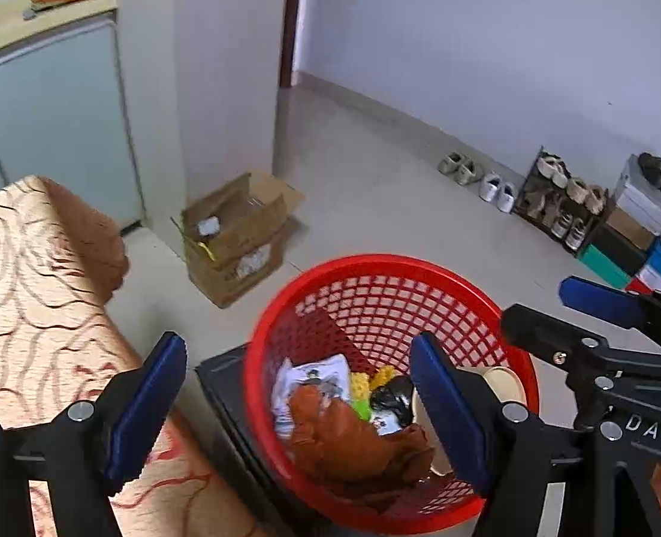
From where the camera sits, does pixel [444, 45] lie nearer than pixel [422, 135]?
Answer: Yes
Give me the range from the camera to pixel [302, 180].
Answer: 1.46 metres
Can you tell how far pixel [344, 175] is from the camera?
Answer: 1.52 metres
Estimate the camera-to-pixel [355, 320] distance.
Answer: 0.33 metres
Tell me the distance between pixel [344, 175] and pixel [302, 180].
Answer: 0.19 metres
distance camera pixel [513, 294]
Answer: 1.22 metres
